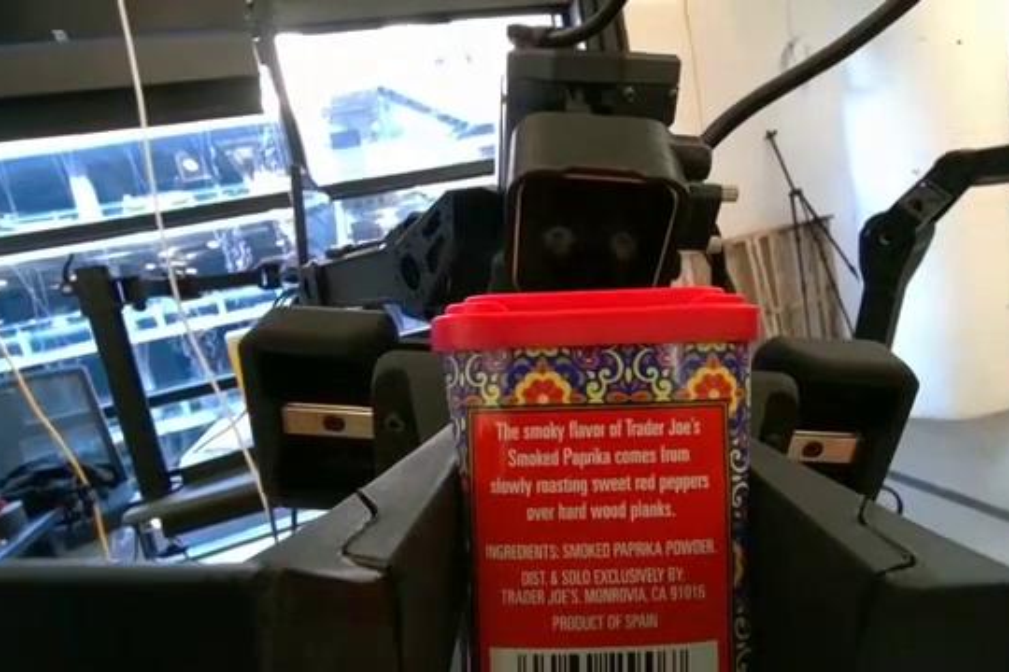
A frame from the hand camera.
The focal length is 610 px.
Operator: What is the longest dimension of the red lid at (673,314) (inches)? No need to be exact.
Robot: 2
